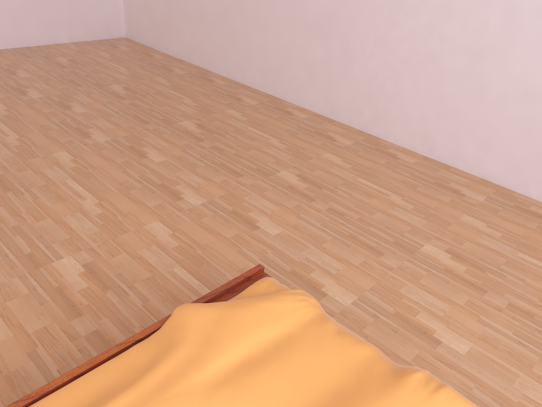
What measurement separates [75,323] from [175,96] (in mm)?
2127

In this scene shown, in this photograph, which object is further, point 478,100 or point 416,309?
point 478,100

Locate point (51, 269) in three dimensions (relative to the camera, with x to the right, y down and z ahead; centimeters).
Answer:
(-75, 22, 160)

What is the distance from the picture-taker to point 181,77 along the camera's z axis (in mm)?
3607

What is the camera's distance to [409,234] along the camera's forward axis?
2.00 m

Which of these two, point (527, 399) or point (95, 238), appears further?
point (95, 238)

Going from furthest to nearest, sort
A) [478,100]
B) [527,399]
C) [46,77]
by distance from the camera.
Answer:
1. [46,77]
2. [478,100]
3. [527,399]

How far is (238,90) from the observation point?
346cm

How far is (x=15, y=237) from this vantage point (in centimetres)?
173

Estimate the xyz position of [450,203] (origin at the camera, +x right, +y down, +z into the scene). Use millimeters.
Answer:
(866, -1, 2268)

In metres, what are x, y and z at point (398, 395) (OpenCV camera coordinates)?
(0.24, 0.36, 0.87)

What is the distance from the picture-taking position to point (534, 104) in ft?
7.38

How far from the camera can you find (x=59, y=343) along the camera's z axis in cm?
134

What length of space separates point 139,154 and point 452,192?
1607 mm

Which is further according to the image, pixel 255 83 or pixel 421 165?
pixel 255 83

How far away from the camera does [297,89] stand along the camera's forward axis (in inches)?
128

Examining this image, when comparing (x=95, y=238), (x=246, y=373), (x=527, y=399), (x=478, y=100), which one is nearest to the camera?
(x=246, y=373)

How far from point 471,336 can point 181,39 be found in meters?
3.36

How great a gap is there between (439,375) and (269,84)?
8.28 ft

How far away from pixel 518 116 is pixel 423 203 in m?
0.66

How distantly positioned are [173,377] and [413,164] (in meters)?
2.07

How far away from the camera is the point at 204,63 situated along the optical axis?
3858mm

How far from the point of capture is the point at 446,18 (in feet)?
7.90
